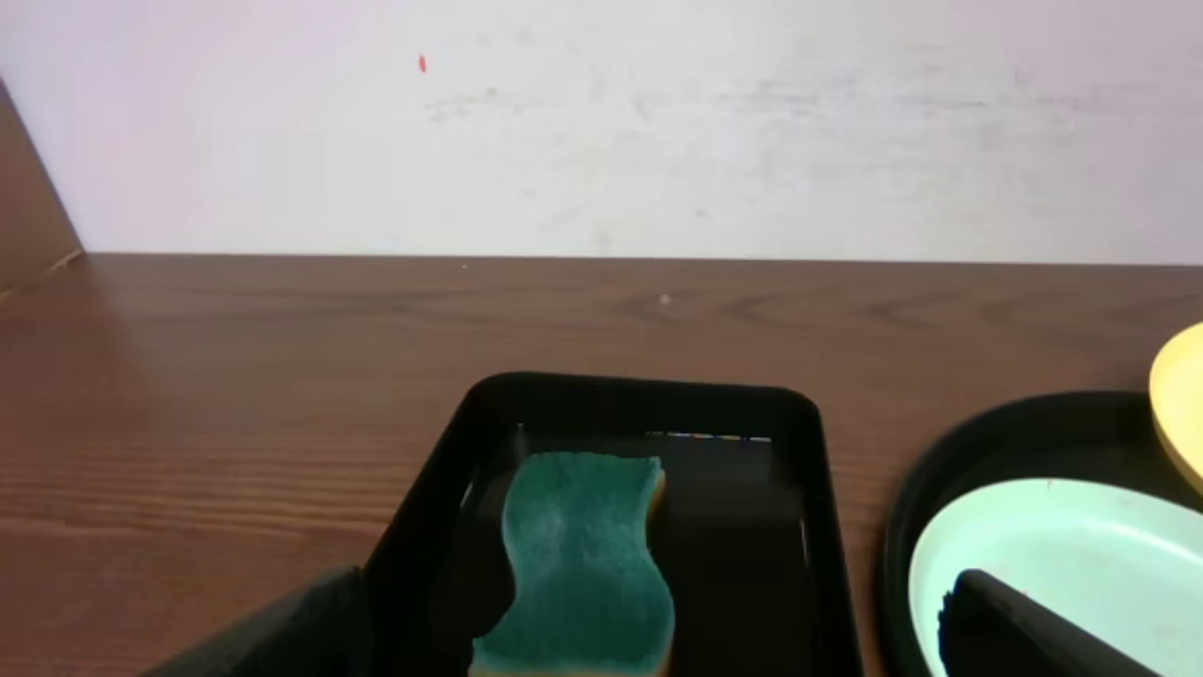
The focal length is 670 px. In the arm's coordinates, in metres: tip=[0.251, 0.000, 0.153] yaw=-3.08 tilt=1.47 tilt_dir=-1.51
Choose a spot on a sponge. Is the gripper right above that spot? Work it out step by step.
Sponge: at (580, 577)
Where the gripper would land: below the image
Error right in the image ≈ -0.030 m
Error up in the image ≈ 0.119 m
Image right, in the arm's axes = (cos(yaw), sin(yaw)) = (cos(-3.08), sin(-3.08)) = (-0.998, -0.062)
Image up, in the arm's axes = (-sin(yaw), cos(yaw)) = (0.062, -0.998)
Move = error right × image right + error up × image up = -0.030 × (-0.998, -0.062) + 0.119 × (0.062, -0.998) = (0.037, -0.117) m
Goal = tip + move = (0.251, 0.000) + (0.037, -0.117) = (0.288, -0.117) m
Length of the move = √(0.037² + (-0.117)²) = 0.123 m
Lined up (within 0.02 m)? 0.123 ≥ 0.02, so no
